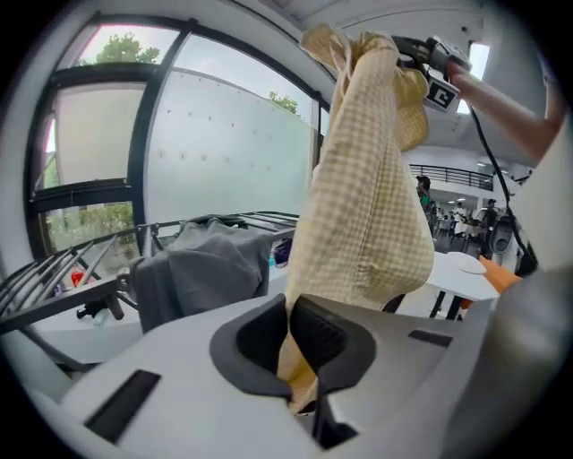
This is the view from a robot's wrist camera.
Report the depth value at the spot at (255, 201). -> 1.196 metres
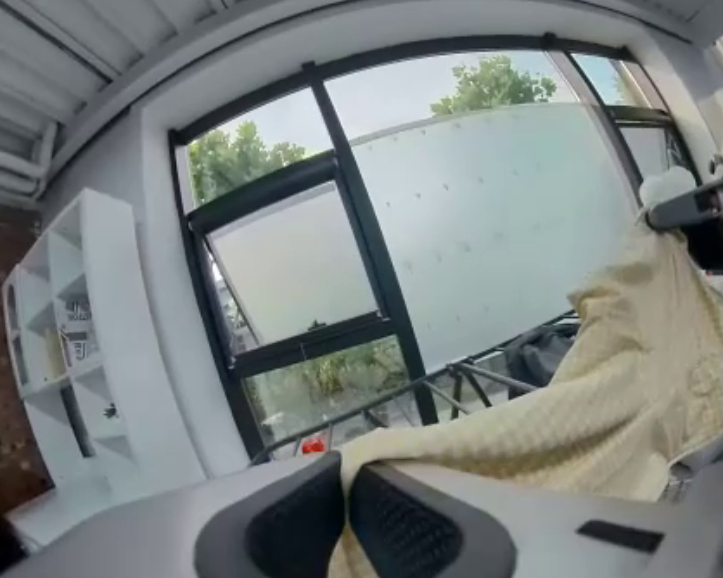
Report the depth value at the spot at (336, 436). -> 1.247 metres
